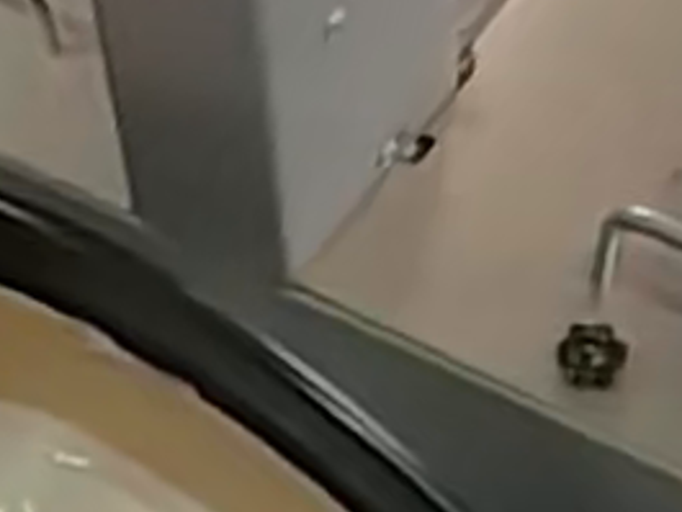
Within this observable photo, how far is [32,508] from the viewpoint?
615 mm

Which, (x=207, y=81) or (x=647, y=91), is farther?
(x=647, y=91)

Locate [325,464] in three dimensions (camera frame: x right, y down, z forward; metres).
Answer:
(-0.005, 0.063, 0.562)

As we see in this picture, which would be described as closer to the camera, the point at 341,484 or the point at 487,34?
the point at 341,484

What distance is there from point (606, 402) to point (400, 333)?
76 millimetres

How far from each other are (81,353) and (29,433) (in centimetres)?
6.8

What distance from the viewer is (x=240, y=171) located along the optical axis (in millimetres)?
639

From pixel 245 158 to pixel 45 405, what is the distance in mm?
111

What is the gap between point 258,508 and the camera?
2.029ft

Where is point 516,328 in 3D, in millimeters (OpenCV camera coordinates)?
(61, 25, 644)

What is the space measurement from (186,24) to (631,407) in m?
0.197

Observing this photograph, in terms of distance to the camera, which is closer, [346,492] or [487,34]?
[346,492]

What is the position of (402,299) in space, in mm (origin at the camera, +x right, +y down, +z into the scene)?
(22, 16, 661)

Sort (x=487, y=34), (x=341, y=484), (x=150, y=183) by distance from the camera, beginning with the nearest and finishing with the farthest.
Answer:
(x=341, y=484) < (x=150, y=183) < (x=487, y=34)

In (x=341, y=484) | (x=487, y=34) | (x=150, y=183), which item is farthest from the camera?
(x=487, y=34)

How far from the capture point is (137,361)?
22.61 inches

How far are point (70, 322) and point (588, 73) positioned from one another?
260 millimetres

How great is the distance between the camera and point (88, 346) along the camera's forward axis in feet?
1.894

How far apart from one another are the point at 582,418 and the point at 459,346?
49mm

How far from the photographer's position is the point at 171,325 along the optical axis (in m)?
0.561

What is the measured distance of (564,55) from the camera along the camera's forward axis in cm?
75.1

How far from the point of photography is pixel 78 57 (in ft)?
2.494

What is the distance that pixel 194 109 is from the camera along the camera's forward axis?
0.631m
